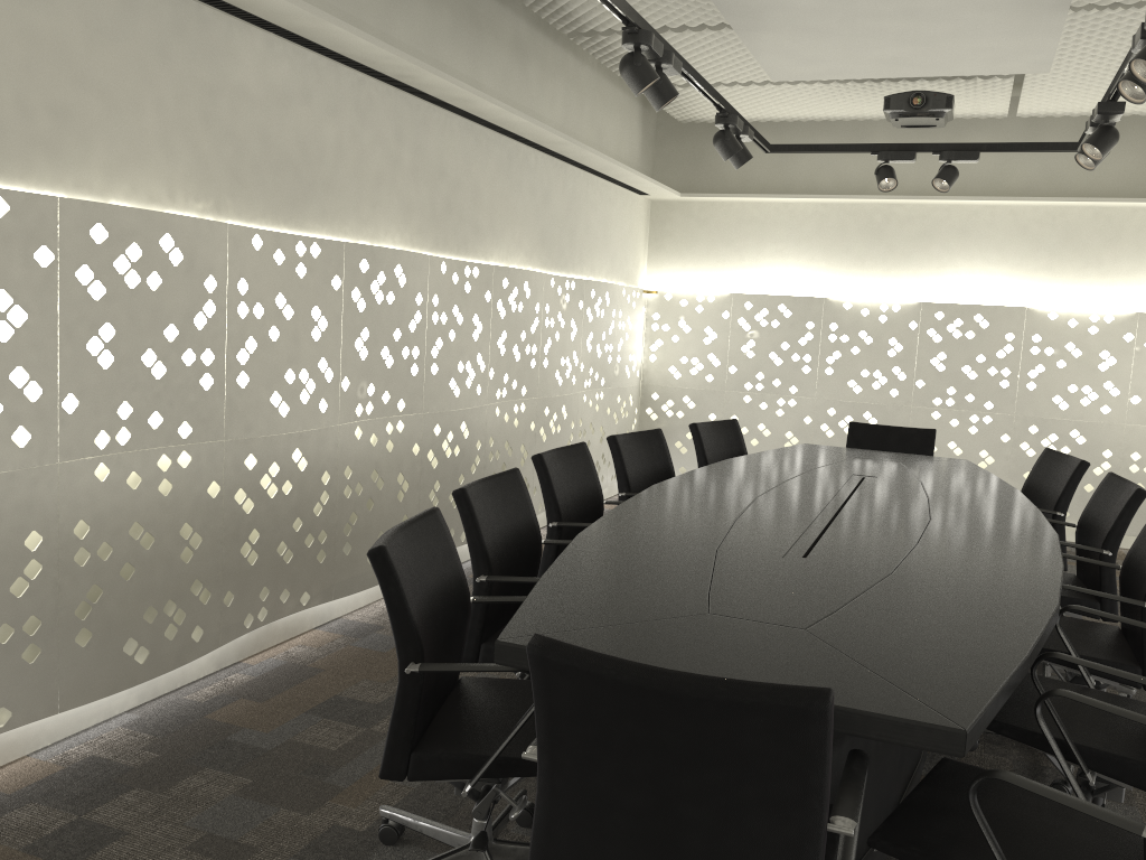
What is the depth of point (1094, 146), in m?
3.770
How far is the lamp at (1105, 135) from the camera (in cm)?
362.6
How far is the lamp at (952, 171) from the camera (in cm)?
466.2
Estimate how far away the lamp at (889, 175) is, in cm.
475.6
